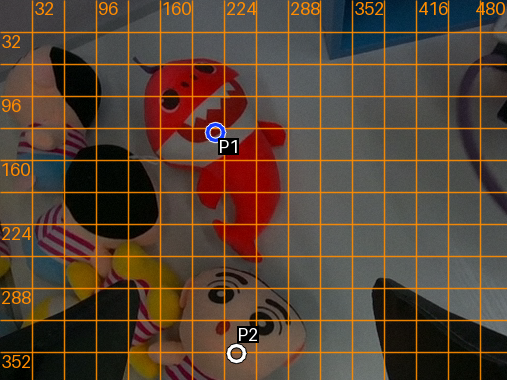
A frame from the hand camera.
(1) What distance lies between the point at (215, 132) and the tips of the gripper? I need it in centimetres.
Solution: around 28.9cm
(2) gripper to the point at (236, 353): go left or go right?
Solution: left
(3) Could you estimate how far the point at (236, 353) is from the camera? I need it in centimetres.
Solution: around 35.5cm
